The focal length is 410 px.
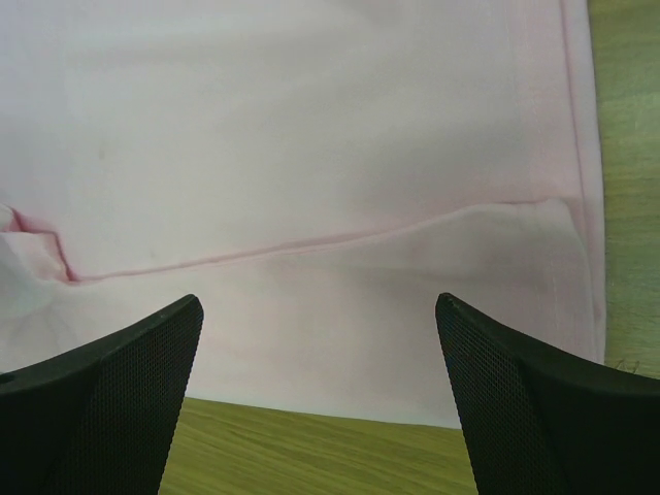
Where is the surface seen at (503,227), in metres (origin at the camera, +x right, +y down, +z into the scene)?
(0.072, -0.009, 0.171)

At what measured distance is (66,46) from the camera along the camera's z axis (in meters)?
0.281

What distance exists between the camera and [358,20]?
7.12 inches

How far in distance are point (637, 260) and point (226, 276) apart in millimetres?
210

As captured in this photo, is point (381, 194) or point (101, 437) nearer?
point (101, 437)

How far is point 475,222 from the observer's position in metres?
0.176

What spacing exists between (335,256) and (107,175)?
0.622ft

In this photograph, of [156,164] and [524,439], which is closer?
[524,439]

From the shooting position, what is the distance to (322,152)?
0.204m

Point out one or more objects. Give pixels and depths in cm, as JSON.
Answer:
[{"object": "hem", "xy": [340, 244], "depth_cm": 21.1}]

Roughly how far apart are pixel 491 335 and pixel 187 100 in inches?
8.55

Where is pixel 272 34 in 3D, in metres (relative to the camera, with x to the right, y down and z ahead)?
(-0.030, -0.109, 0.203)

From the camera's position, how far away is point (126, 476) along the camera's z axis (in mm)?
95

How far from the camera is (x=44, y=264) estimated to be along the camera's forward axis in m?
0.354

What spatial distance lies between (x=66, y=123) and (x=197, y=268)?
158 millimetres

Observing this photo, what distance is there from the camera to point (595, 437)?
0.059 m

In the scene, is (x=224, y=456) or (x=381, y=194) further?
(x=224, y=456)

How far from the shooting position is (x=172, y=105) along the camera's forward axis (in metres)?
0.246
